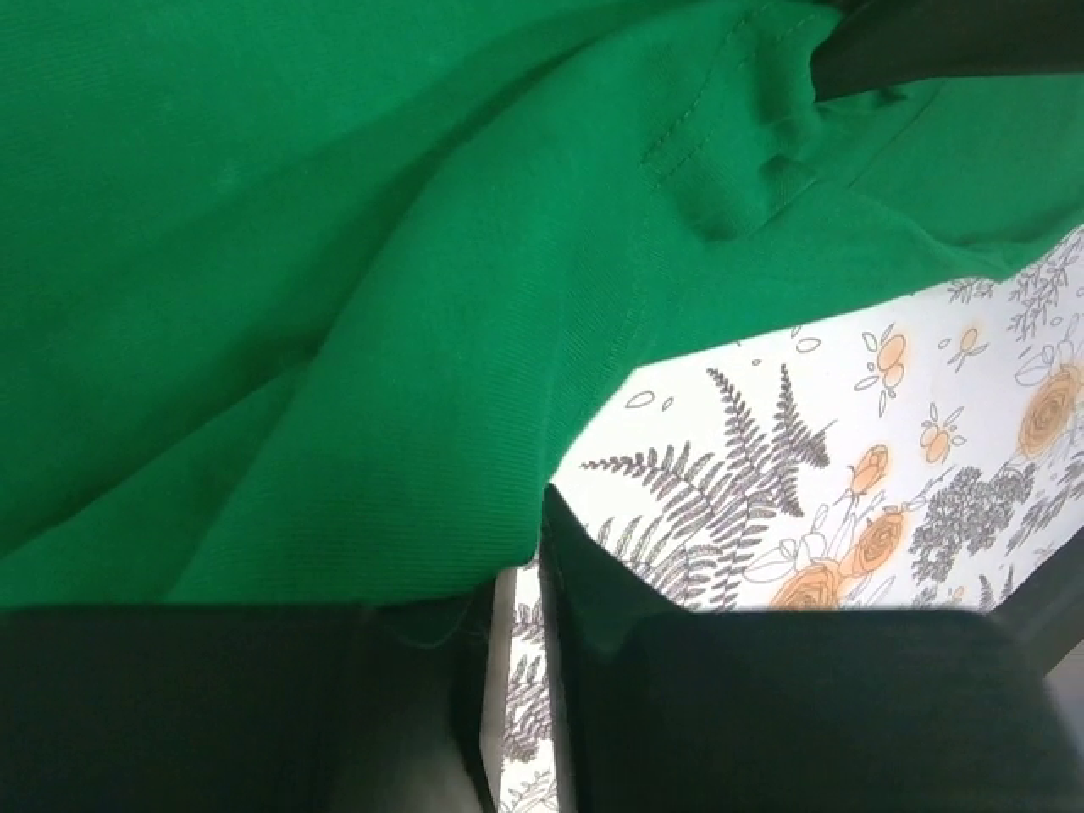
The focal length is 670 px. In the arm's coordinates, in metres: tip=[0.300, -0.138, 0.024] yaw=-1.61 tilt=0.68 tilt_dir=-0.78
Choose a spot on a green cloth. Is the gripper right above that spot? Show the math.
Green cloth: pixel (341, 254)
Spot straight below the gripper: (504, 476)
Error right in the image ≈ -0.033 m
Error up in the image ≈ 0.055 m
Image right, in the arm's axes = (cos(yaw), sin(yaw)) = (cos(-1.61), sin(-1.61)) = (-0.039, -0.999)
Image up, in the arm's axes = (-sin(yaw), cos(yaw)) = (0.999, -0.039)
Move = error right × image right + error up × image up = -0.033 × (-0.039, -0.999) + 0.055 × (0.999, -0.039) = (0.056, 0.031) m
Target = tip + move = (0.300, -0.138) + (0.056, 0.031) = (0.356, -0.107) m
Length of the move = √(0.056² + 0.031²) = 0.064 m
Lined up (within 0.02 m)? 0.064 ≥ 0.02, so no
